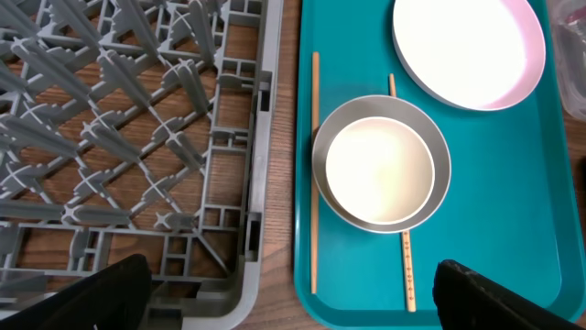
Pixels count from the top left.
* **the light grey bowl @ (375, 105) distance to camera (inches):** 10.3
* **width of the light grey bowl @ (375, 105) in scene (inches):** 4.6
